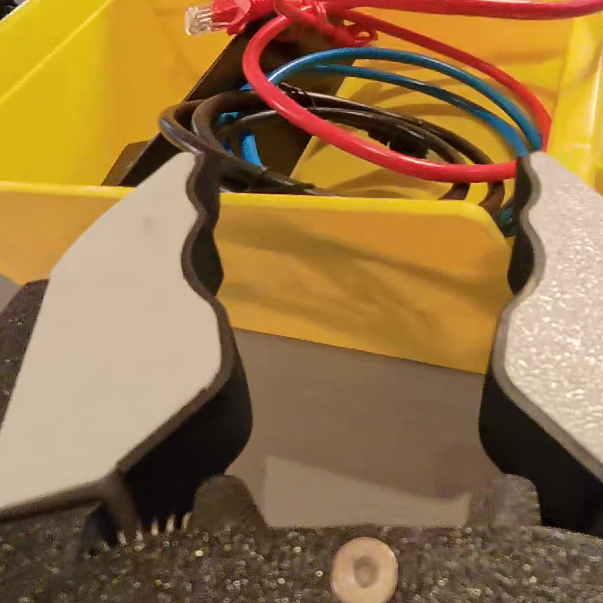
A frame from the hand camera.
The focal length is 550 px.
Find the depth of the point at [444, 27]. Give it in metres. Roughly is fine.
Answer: Approximately 0.27 m
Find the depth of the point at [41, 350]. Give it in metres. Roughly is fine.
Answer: Approximately 0.08 m
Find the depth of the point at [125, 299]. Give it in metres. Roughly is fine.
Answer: Approximately 0.09 m
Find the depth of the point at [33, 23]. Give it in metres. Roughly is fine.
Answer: Approximately 0.29 m
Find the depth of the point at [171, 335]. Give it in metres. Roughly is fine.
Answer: Approximately 0.08 m
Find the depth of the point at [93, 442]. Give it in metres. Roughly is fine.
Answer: Approximately 0.07 m
